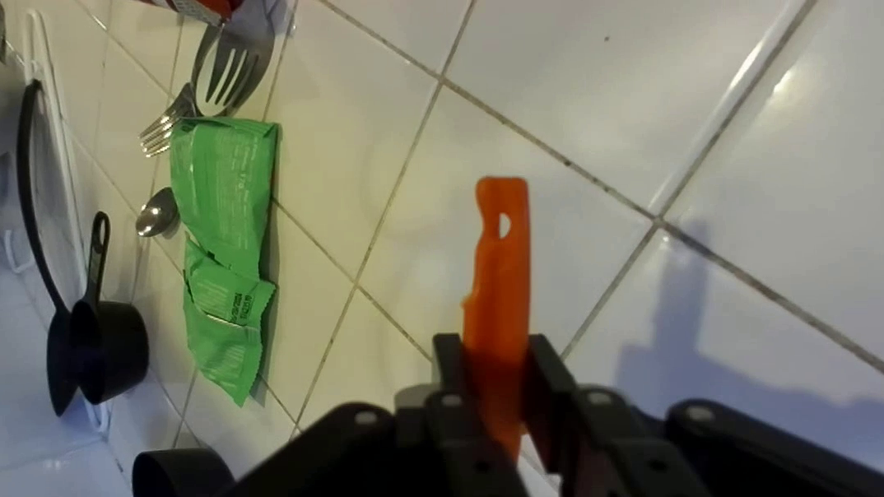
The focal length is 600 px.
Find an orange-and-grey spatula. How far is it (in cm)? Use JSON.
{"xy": [502, 301], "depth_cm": 15.5}
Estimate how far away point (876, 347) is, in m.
0.171
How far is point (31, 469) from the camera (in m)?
0.557
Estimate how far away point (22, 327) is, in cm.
68.3
